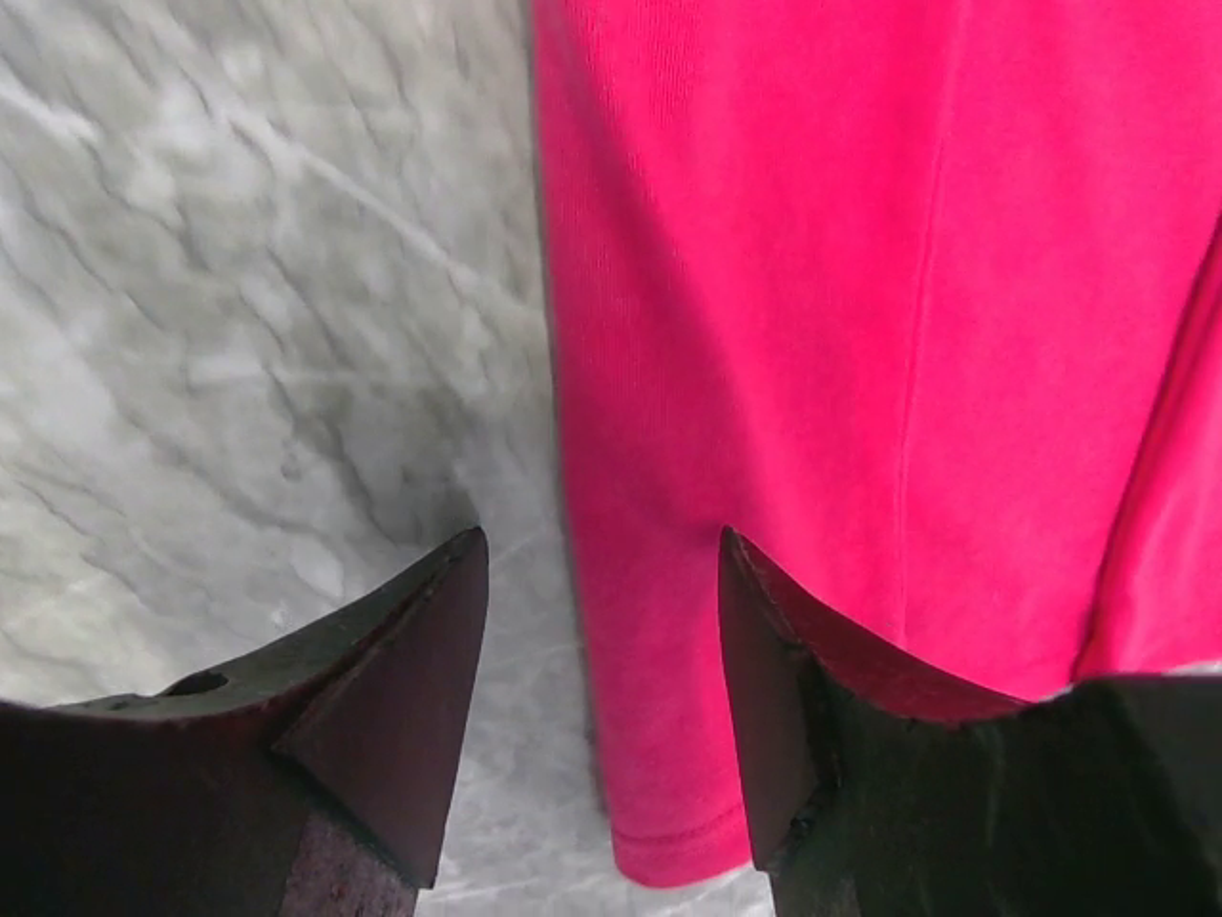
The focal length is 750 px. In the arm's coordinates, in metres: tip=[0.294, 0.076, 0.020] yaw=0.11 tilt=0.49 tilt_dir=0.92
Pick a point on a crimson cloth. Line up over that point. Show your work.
Crimson cloth: at (888, 300)
Where the gripper would land: (588, 526)
Offset right in the image ≈ 0.063 m
Offset up in the image ≈ 0.042 m
Image right, in the arm's axes = (cos(yaw), sin(yaw)) = (cos(0.11), sin(0.11)) = (0.994, 0.110)
Image up, in the arm's axes = (-sin(yaw), cos(yaw)) = (-0.110, 0.994)
Move = offset right × image right + offset up × image up = 0.063 × (0.994, 0.110) + 0.042 × (-0.110, 0.994) = (0.058, 0.049) m
New position = tip + move = (0.294, 0.076) + (0.058, 0.049) = (0.352, 0.125) m
Distance to move = √(0.058² + 0.049²) = 0.076 m
Lined up already (within 0.02 m)? 0.076 ≥ 0.02, so no
